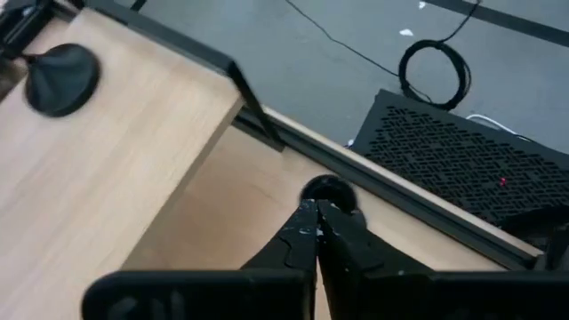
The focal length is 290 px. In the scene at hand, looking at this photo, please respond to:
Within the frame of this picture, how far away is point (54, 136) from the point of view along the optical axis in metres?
0.232

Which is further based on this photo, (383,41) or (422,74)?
(383,41)

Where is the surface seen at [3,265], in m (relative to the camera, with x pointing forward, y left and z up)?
(0.205, 0.203, -0.073)

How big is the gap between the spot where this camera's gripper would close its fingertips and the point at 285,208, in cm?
22.5

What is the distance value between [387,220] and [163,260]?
10.36 inches

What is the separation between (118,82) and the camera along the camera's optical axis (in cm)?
23.7

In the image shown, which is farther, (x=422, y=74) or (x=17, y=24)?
(x=422, y=74)

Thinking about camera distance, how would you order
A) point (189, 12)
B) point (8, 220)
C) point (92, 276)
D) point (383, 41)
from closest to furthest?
1. point (92, 276)
2. point (8, 220)
3. point (383, 41)
4. point (189, 12)

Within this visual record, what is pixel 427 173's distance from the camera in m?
0.600

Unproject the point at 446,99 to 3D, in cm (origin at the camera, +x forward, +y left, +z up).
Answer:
(123.4, -69.8, 27.7)

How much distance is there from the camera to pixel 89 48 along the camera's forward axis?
254mm

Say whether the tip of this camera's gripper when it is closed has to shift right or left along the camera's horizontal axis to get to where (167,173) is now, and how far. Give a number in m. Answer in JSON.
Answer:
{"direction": "left", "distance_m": 0.095}

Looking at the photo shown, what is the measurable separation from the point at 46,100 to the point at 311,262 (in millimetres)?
273

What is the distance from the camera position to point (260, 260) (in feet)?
0.205

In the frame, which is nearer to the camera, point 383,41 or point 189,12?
point 383,41

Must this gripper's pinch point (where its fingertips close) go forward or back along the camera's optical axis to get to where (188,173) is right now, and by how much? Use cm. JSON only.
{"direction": "forward", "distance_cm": 10.0}

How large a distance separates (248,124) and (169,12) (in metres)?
1.768

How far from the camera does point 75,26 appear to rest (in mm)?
265

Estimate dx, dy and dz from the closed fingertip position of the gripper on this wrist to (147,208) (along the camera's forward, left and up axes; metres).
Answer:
(0.092, 0.108, -0.013)

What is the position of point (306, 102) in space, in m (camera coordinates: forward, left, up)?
(1.389, -0.101, 0.292)

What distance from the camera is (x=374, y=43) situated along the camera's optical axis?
1427 mm

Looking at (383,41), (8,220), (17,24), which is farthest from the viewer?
(383,41)

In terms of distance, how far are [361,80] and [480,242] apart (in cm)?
120.2

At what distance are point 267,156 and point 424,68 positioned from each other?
1214 mm

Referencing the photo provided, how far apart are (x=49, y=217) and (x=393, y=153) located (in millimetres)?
585

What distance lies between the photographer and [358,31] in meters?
1.464

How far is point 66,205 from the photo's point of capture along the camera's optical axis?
211 millimetres
